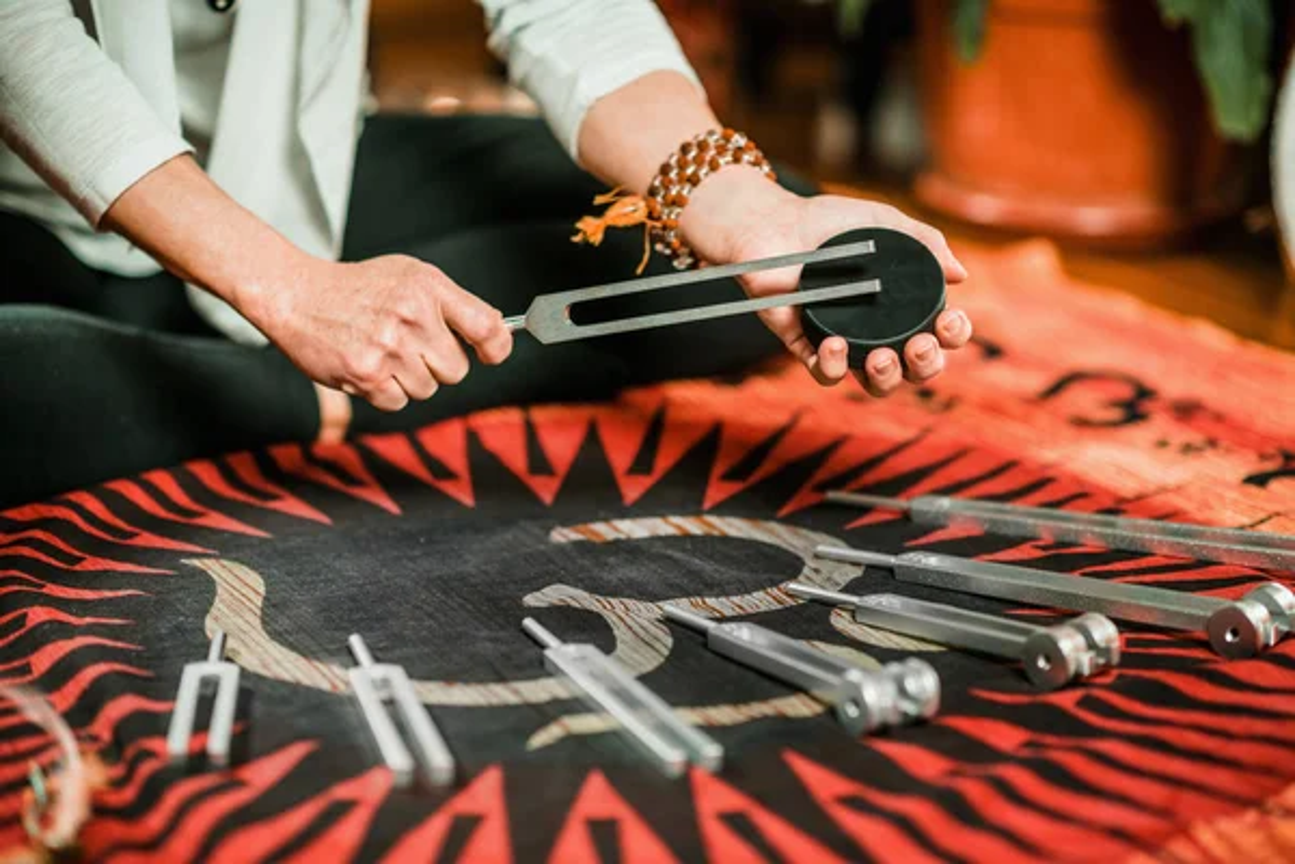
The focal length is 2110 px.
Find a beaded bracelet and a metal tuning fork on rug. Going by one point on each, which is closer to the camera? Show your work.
Beaded bracelet: at (672, 195), depth ≈ 108.7 cm
Metal tuning fork on rug: at (1099, 595), depth ≈ 92.2 cm
Depths: 92.2 < 108.7
Closer to the camera: metal tuning fork on rug
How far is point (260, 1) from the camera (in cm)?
113.5
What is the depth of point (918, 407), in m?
1.243
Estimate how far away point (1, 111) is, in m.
1.003
